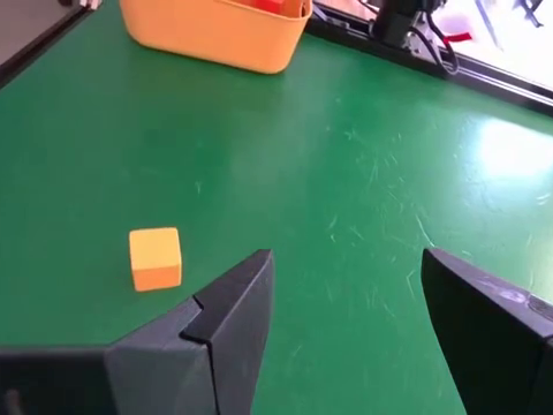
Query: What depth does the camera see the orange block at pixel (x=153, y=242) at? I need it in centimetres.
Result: ~23.9 cm.
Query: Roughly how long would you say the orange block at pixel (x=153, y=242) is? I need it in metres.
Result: ~0.040 m.
